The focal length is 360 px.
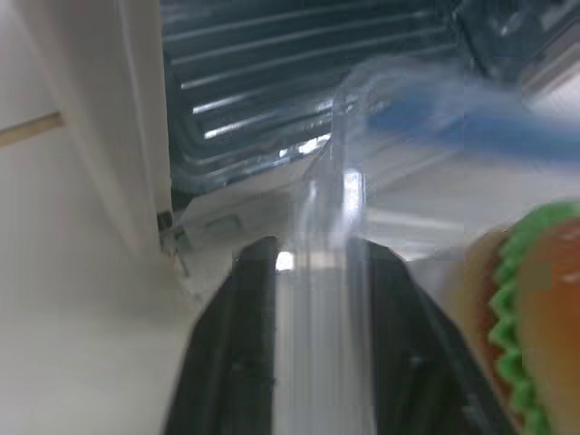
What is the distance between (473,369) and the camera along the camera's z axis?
0.06 meters

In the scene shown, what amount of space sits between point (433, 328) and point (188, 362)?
4.5 centimetres

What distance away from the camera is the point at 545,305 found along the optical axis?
0.11 meters

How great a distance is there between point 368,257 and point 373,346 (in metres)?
0.02

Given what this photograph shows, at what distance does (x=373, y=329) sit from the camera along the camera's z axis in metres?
0.07

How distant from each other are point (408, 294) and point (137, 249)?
0.11 meters

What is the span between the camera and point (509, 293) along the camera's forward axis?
12.2 centimetres

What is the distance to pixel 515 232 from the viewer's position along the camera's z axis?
137 mm

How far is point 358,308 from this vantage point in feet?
0.26

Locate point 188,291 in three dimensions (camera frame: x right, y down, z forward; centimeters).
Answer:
(-4.2, 3.0, 14.7)

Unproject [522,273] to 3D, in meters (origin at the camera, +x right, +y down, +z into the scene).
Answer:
(0.079, 0.019, 0.120)

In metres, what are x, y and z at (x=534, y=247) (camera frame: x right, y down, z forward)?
(0.084, 0.010, 0.122)

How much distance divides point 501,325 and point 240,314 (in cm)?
10.1

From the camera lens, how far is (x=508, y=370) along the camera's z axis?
11.8cm

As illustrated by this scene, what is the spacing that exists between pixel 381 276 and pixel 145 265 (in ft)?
0.35

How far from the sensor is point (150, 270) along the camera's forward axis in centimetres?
14.6

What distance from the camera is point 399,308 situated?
69mm
